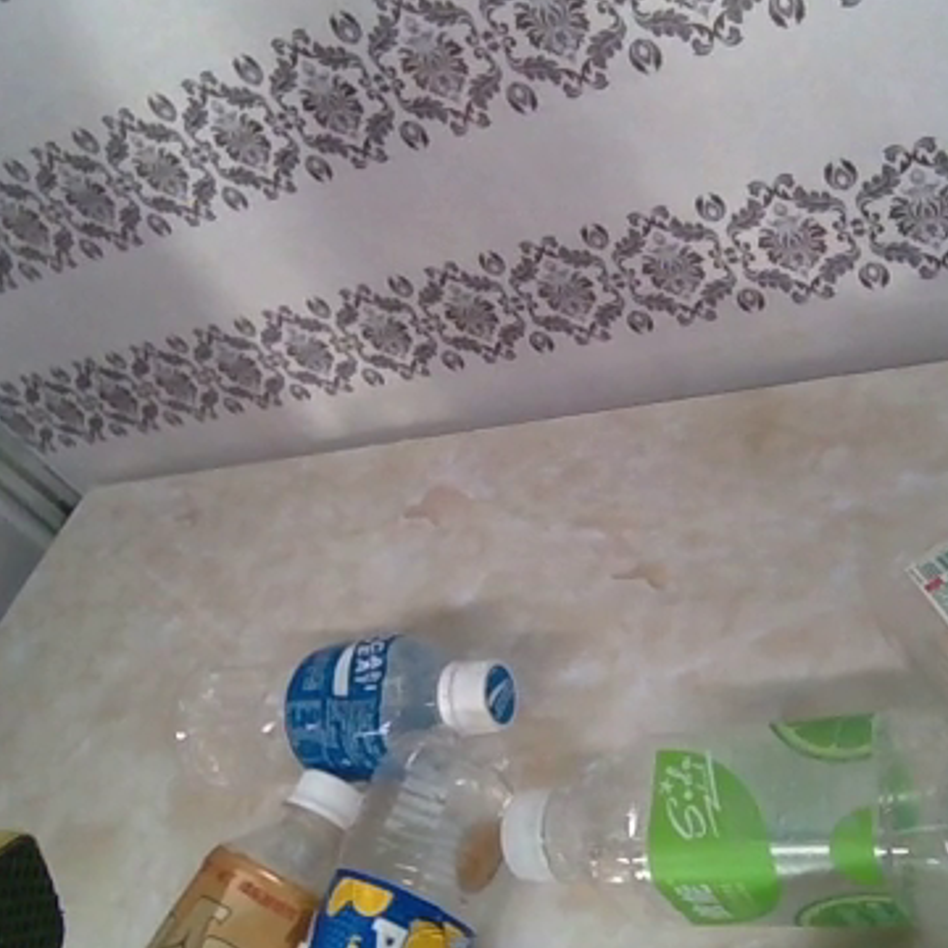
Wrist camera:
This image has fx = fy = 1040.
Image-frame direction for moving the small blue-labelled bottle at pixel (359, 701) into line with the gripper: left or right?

Right.

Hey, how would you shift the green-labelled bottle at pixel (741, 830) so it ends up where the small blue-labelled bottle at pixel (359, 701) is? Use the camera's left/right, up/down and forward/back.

Left: 138 mm, up: 16 mm and forward: 114 mm.

